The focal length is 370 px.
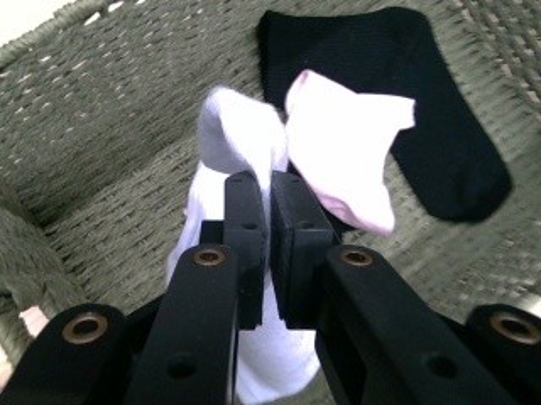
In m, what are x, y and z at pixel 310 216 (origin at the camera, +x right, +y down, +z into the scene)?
(0.009, 0.003, 0.089)

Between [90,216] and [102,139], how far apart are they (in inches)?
2.25

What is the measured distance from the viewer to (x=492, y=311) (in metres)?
0.068

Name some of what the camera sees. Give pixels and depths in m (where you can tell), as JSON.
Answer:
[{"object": "basket wall", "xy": [5, 127], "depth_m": 0.181}, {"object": "white sock", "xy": [234, 134]}, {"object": "black sock", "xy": [418, 102], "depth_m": 0.300}, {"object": "pink sock", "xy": [342, 159], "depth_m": 0.268}]

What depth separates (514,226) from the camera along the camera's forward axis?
312 millimetres

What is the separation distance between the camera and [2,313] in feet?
0.450

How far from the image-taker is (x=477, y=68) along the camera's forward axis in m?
0.324

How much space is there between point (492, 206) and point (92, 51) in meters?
0.303

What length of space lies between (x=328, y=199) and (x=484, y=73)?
19.0 centimetres

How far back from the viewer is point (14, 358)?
0.132 m

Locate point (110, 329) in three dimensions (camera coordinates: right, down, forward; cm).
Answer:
(-2.7, 2.1, 5.9)

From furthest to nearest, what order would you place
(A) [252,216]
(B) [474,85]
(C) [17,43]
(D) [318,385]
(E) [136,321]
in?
(B) [474,85], (D) [318,385], (C) [17,43], (A) [252,216], (E) [136,321]

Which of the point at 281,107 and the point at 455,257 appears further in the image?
the point at 455,257

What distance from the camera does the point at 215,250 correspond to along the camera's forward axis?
0.252 feet

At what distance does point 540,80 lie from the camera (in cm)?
30.7

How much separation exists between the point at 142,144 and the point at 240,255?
0.669 feet

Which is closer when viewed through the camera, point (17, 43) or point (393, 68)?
point (17, 43)

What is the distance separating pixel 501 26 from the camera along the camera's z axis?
0.306m
